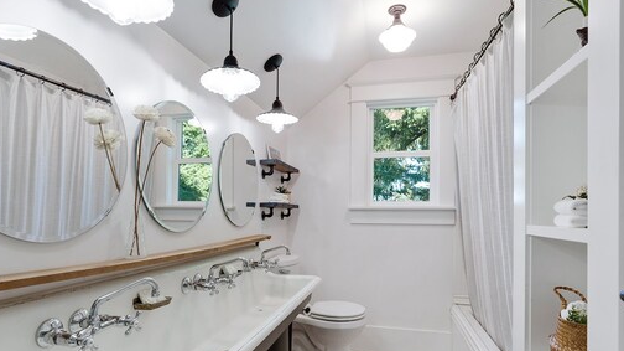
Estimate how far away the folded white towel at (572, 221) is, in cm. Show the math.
Edge pixels: (553, 220), (587, 221)
Physical span: about 10.0 cm
Span in the image = sqrt((587 - 553)^2 + (221 - 220)^2) = 34 px
Focal length: about 330 px
Depth = focal length * physical span / span in the image = 330 * 10.0 / 34 = 97.1 cm
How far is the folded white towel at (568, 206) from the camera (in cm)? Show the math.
Edge pixels: (553, 206), (587, 206)
Physical span: about 10.0 cm
Span in the image = 587 - 553 = 34 px
Depth = focal length * physical span / span in the image = 330 * 10.0 / 34 = 97.1 cm
